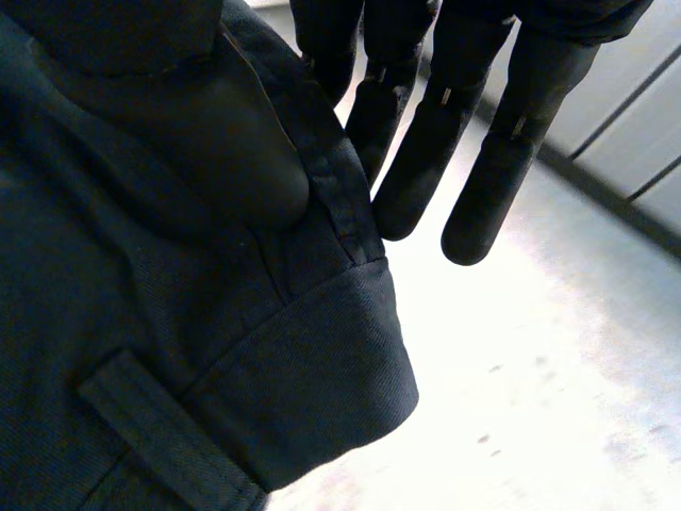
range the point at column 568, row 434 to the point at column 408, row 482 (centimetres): 32.8
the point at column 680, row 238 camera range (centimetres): 132.9
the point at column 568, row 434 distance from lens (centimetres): 68.8
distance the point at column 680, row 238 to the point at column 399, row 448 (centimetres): 130.7
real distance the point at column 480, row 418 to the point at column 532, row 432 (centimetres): 9.7
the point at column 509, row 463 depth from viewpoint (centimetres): 61.2
